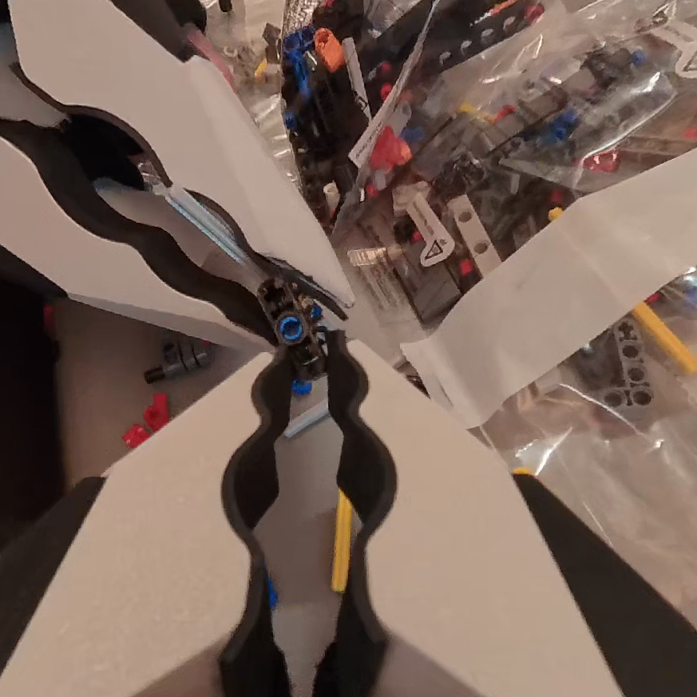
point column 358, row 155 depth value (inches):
9.6
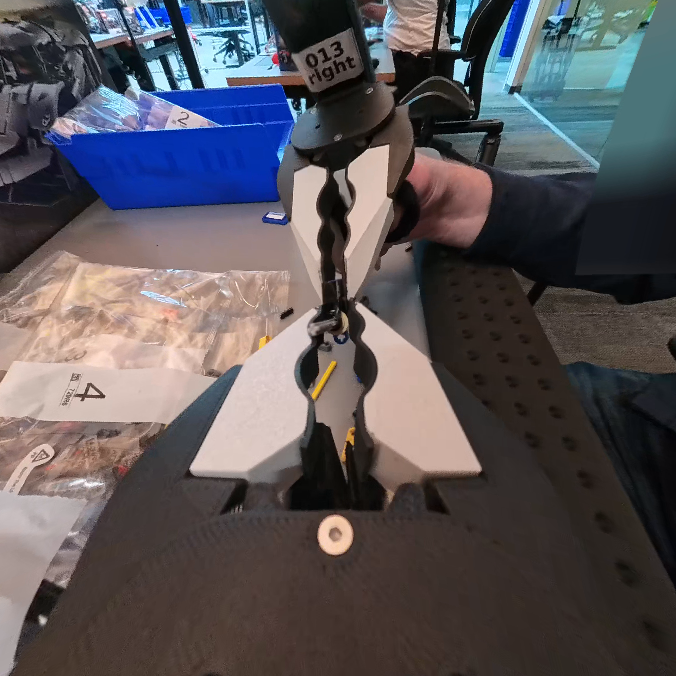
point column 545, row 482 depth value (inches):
2.4
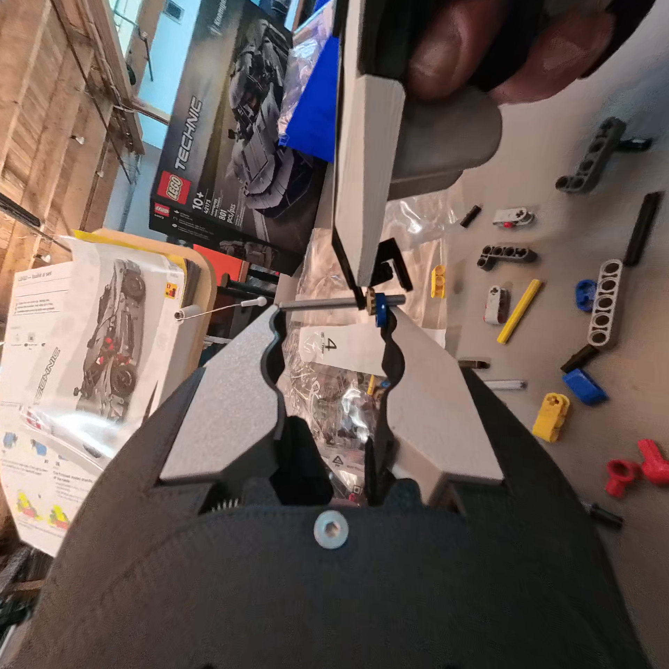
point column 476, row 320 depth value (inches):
7.4
